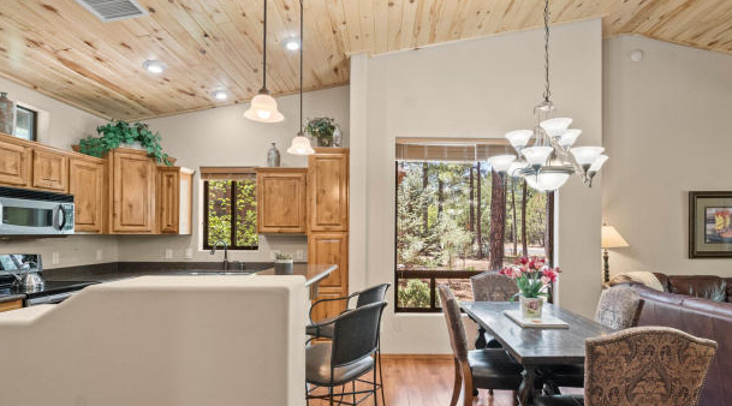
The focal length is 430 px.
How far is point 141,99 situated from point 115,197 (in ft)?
3.47

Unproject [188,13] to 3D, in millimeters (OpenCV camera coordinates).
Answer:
(-1235, -1321, 3177)

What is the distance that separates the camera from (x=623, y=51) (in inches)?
195

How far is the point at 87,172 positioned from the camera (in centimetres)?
428

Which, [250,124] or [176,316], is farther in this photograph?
[250,124]

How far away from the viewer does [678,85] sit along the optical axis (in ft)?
16.1

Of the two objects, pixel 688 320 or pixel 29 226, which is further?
pixel 29 226

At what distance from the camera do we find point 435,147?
4565mm

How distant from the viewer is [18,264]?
12.2 ft

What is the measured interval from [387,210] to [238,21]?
2184 mm

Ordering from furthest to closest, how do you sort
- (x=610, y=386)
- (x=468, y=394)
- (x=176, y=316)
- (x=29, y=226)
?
(x=29, y=226) → (x=468, y=394) → (x=610, y=386) → (x=176, y=316)

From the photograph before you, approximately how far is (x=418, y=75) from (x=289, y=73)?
1362 mm

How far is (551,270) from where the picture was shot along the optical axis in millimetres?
2725

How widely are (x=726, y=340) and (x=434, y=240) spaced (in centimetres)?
269

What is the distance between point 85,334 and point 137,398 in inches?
7.8

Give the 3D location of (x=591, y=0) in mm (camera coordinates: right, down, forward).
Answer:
(2157, -1908, 4031)

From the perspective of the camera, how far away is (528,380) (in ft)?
7.33

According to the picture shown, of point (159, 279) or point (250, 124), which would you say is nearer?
point (159, 279)

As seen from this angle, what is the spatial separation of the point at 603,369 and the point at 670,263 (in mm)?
4076

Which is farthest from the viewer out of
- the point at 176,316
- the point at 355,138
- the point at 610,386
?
the point at 355,138

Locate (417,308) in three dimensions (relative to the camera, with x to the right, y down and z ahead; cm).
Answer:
(58, 116, 459)

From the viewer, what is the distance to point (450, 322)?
8.61ft

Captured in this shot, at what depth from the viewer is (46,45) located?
336cm
